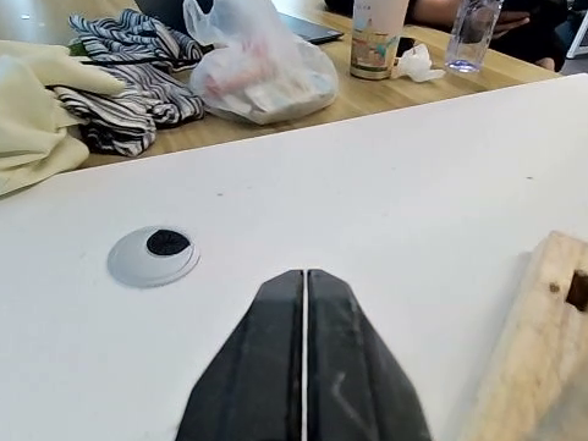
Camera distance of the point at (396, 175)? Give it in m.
0.339 m.
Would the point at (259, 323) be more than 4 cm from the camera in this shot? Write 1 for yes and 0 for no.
1
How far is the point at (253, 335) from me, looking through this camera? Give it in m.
0.069 m.
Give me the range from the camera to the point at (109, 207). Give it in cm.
28.5 cm.
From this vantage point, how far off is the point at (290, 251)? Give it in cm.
26.0 cm.
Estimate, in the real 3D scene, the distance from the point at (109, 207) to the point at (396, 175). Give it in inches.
9.6 in.
